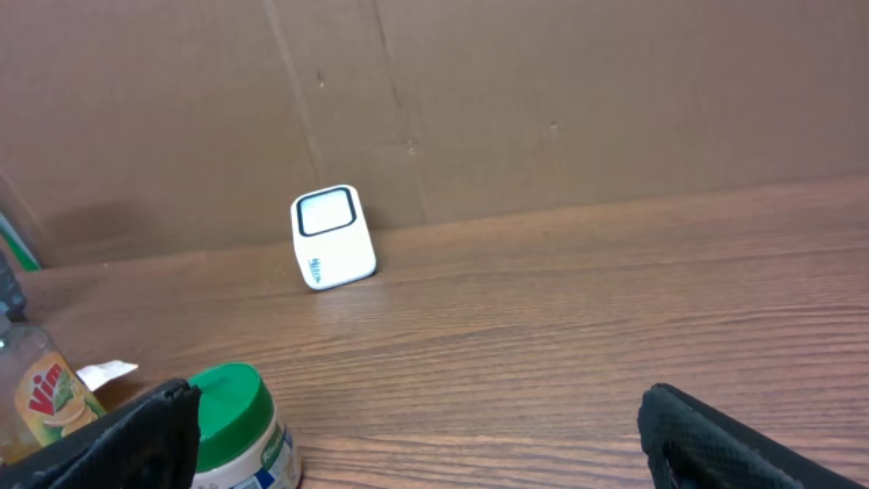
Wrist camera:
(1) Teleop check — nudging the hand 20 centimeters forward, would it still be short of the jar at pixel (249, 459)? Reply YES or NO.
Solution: NO.
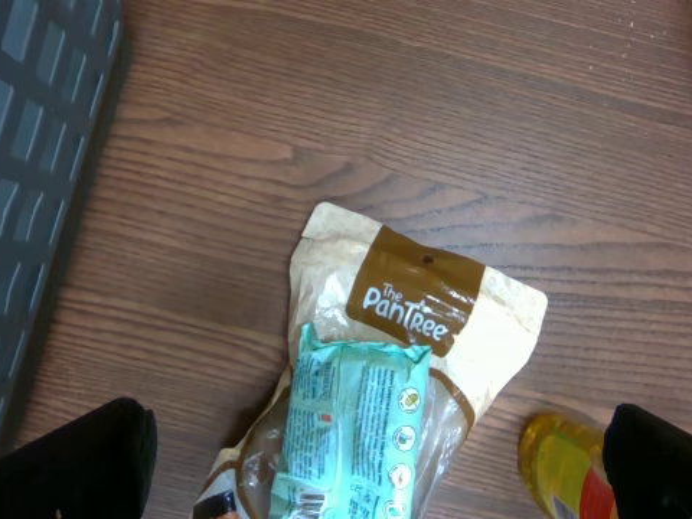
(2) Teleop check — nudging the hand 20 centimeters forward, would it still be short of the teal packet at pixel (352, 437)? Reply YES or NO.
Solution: NO.
